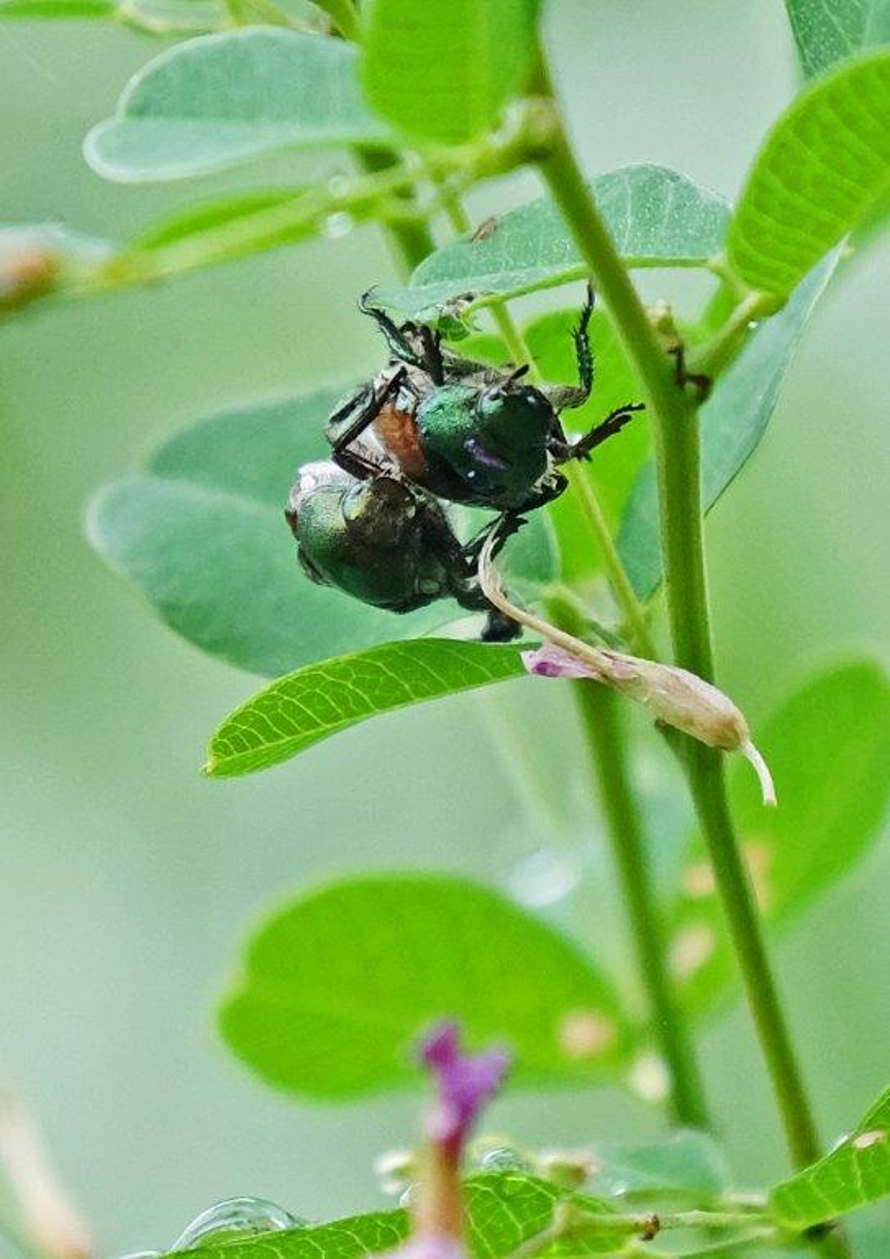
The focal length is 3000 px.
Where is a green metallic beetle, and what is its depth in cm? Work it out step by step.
Location: (466, 422)
Edges: (338, 409), (617, 431)
Apparent size = √((617 - 338)² + (431 - 409)²) = 280 px
Real size ≈ 1.1 cm
Depth = focal length × real size / apparent size = 3000 × 1.1 / 280 = 11.8 cm
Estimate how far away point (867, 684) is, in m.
0.16
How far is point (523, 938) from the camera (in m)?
0.16
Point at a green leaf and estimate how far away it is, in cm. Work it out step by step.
Location: (251, 545)
Edges: (100, 492), (477, 620)
Apparent size = √((477 - 100)² + (620 - 492)²) = 398 px
Real size ≈ 1.8 cm
Depth = focal length × real size / apparent size = 3000 × 1.8 / 398 = 13.6 cm
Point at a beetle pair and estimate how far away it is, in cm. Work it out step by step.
Location: (433, 463)
Edges: (312, 577), (590, 315)
Apparent size = √((590 - 312)² + (577 - 315)²) = 382 px
Real size ≈ 1.6 cm
Depth = focal length × real size / apparent size = 3000 × 1.6 / 382 = 12.6 cm
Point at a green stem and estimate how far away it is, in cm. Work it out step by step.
Location: (641, 899)
Edges: (589, 682), (694, 1125)
Apparent size = √((694 - 589)² + (1125 - 682)²) = 455 px
Real size ≈ 2.1 cm
Depth = focal length × real size / apparent size = 3000 × 2.1 / 455 = 13.8 cm
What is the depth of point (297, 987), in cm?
15.1
